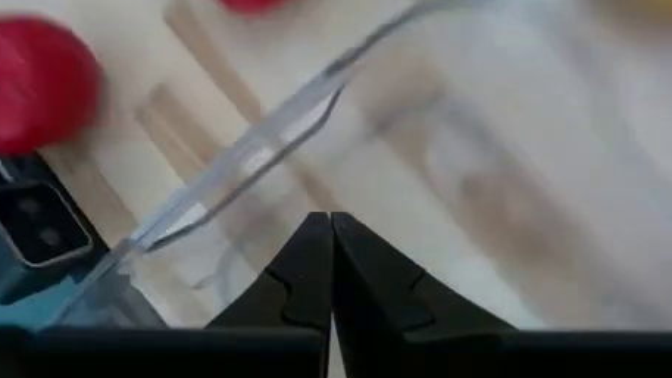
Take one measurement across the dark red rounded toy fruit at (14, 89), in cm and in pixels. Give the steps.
Real span ≈ 5.8 cm
Opposite edges: (8, 18), (21, 153)
Span in the image = √((21 - 8)² + (153 - 18)²) = 136 px
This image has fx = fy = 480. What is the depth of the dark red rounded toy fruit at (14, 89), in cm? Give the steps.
Distance from the camera = focal length × real span / span in the image = 480 × 5.8 / 136 = 20.5 cm
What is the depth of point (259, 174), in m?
0.23
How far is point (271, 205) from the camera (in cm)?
22.8
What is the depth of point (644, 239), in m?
0.20
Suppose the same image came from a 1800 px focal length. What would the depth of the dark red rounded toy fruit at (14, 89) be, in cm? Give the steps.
Distance from the camera = focal length × real span / span in the image = 1800 × 5.8 / 136 = 76.8 cm
